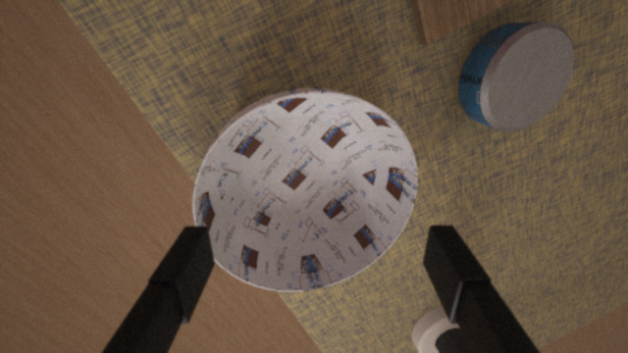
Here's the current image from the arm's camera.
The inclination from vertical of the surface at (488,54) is 1°.
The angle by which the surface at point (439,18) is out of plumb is 90°.
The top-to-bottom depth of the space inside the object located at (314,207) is 6cm.
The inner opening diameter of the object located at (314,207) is 15cm.
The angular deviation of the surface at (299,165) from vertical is 90°.
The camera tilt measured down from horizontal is 61°.
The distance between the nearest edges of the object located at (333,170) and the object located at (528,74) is 8cm.
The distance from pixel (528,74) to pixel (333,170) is 17cm.
